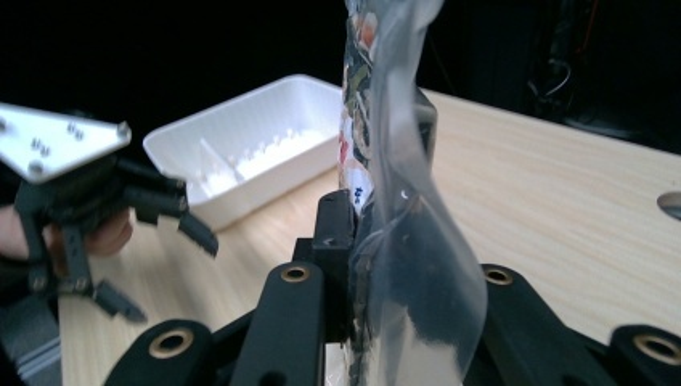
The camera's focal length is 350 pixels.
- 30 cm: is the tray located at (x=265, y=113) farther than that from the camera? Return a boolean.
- true
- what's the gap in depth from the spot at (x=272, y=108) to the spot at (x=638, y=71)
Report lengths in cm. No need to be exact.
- ~81 cm
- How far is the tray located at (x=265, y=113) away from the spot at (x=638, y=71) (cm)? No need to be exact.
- ~154 cm
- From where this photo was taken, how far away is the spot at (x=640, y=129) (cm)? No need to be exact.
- ~140 cm
